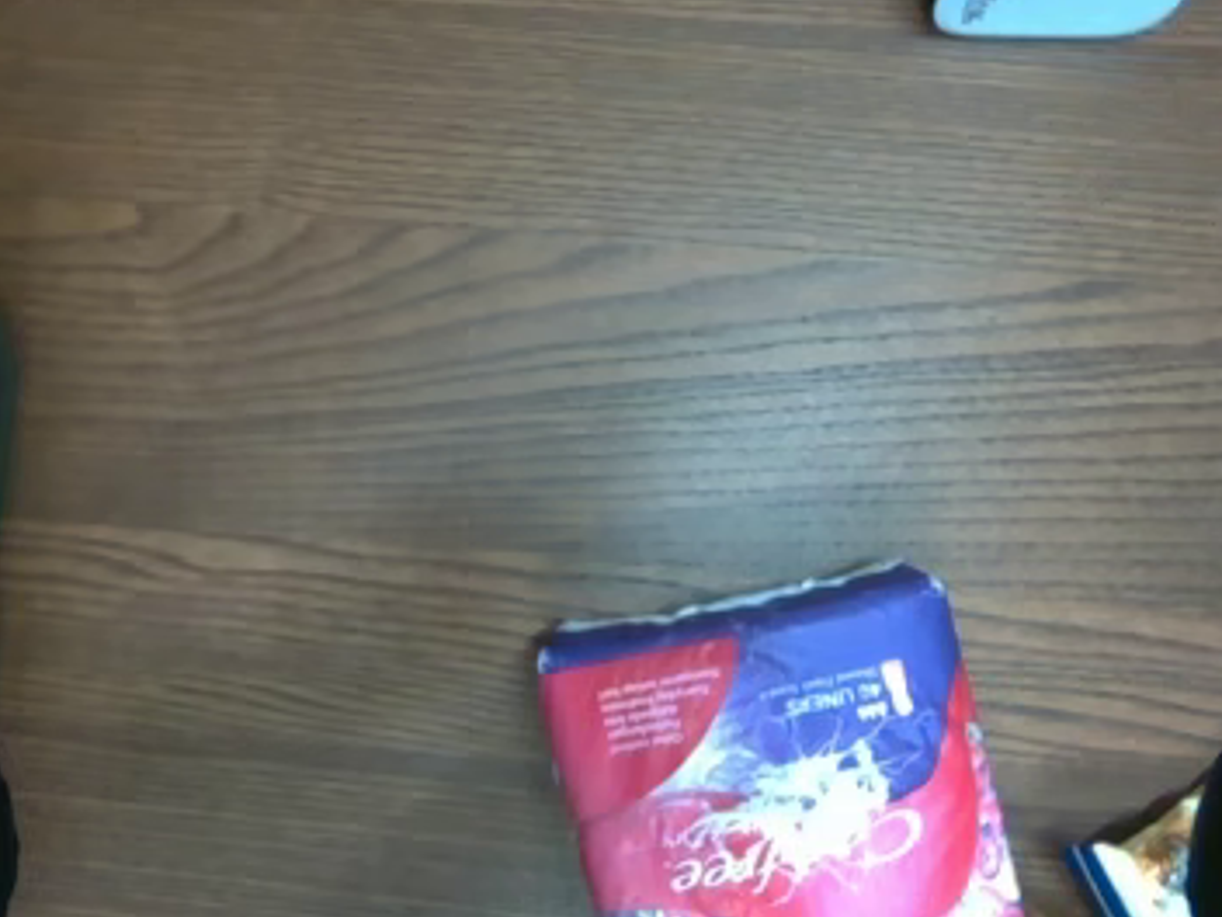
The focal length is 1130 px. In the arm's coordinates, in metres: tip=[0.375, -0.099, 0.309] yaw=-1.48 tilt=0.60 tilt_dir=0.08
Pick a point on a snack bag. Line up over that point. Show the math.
Snack bag: pixel (762, 717)
Where the gripper would land: (570, 637)
Gap right in the image ≈ 0.059 m
Gap up in the image ≈ -0.023 m
Image right, in the arm's axes = (cos(yaw), sin(yaw)) = (cos(-1.48), sin(-1.48)) = (0.091, -0.996)
Image up, in the arm's axes = (-sin(yaw), cos(yaw)) = (0.996, 0.091)
Move = gap right × image right + gap up × image up = 0.059 × (0.091, -0.996) + (-0.023) × (0.996, 0.091) = (-0.018, -0.061) m
Goal = tip + move = (0.375, -0.099) + (-0.018, -0.061) = (0.357, -0.160) m
Distance to move = √((-0.018)² + (-0.061)²) = 0.064 m
Lined up already (within 0.02 m)? 0.064 ≥ 0.02, so no
